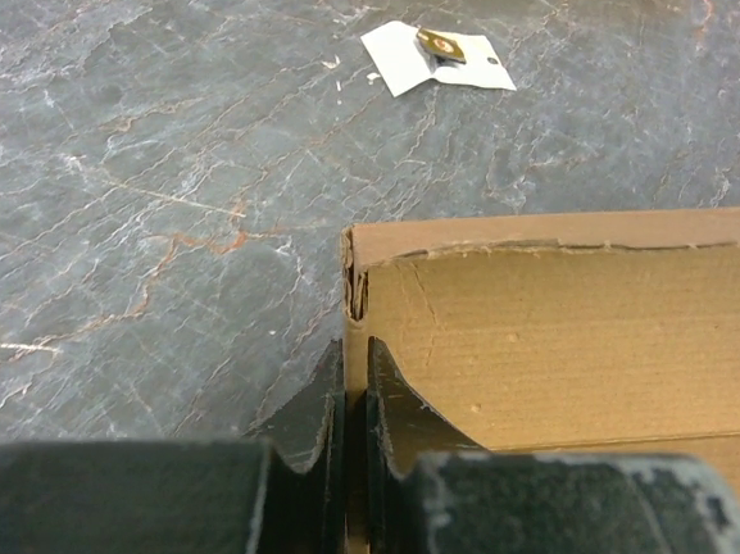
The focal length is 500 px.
[request] To back away from the cardboard located at column 609, row 332, should the gripper move toward the right or left side of the image?
[reply] left
[request] To grab the cardboard located at column 609, row 332, should the gripper move toward the right or left side of the image?
[reply] right
